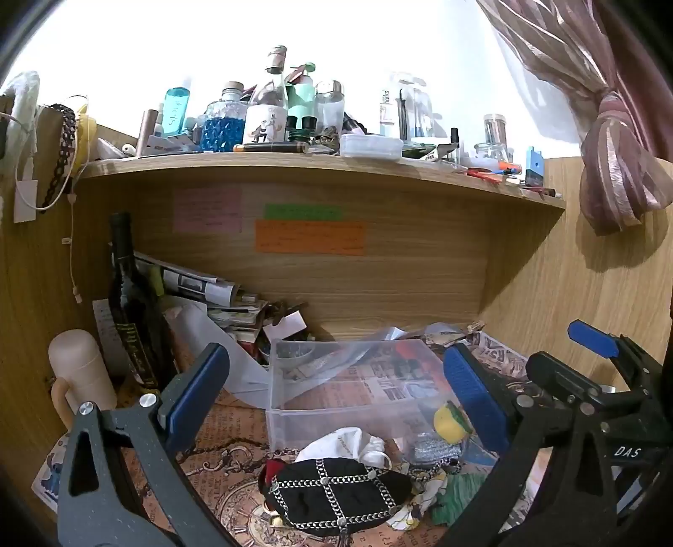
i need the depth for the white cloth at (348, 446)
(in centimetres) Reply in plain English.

The white cloth at (348, 446) lies at roughly 23.0 cm from the camera.

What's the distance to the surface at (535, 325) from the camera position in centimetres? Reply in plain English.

The surface at (535, 325) sits 38.6 cm from the camera.

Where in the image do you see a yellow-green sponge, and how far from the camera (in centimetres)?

(450, 423), 22.8 cm

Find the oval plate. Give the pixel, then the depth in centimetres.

I don't see any oval plate in this image.

